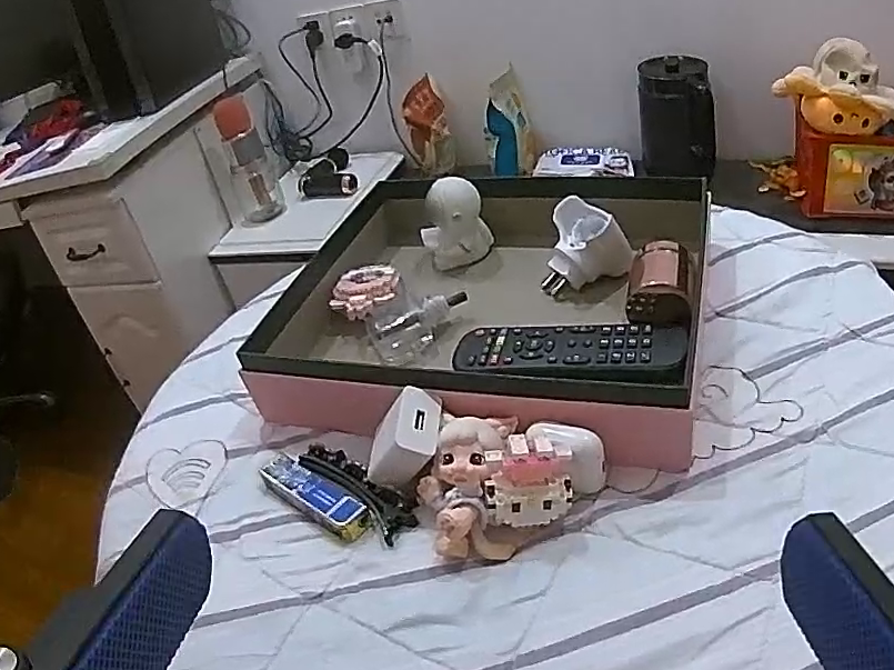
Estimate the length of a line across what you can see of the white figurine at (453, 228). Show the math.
Actual span ≈ 7.3 cm
Edges: (438, 179), (466, 265)
Span in the image = √((466 - 438)² + (265 - 179)²) = 90 px
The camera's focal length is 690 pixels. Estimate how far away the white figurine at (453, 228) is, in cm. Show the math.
Distance from the camera = focal length × actual span / span in the image = 690 × 7.3 / 90 = 56.0 cm
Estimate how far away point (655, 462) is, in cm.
36.5
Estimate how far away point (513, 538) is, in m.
0.35
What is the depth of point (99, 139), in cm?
114.1
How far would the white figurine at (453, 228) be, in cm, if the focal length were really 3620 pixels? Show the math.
Distance from the camera = focal length × actual span / span in the image = 3620 × 7.3 / 90 = 293.6 cm
